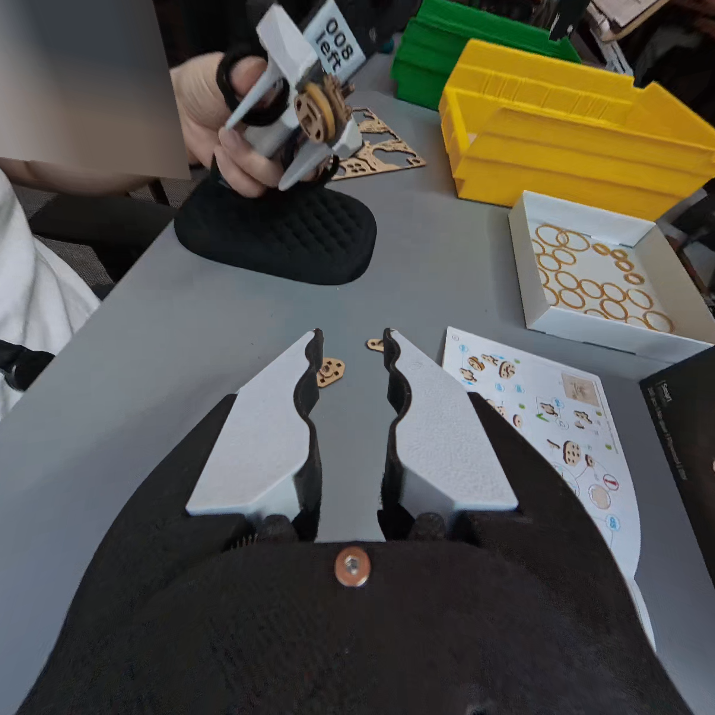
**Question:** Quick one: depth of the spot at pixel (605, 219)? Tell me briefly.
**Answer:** 36.2 cm from the camera.

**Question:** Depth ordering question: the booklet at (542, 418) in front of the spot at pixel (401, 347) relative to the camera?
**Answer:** Nope.

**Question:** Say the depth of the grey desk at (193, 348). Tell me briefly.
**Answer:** Roughly 22.4 cm.

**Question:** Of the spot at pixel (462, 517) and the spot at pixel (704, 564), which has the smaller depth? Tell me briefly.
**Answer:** Going with the spot at pixel (462, 517).

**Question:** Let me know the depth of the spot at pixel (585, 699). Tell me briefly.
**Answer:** Roughly 3.8 cm.

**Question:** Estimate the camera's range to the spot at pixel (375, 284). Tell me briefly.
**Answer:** About 28.6 cm from the camera.

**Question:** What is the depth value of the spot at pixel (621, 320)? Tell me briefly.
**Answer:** About 31.0 cm from the camera.

